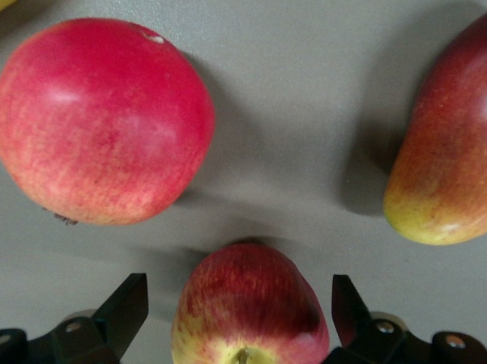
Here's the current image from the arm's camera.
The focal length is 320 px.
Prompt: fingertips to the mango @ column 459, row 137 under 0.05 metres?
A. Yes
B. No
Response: B. No

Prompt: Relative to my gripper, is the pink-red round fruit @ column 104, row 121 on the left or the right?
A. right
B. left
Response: B. left

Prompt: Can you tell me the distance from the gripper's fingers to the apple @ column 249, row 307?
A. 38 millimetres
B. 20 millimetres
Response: A. 38 millimetres

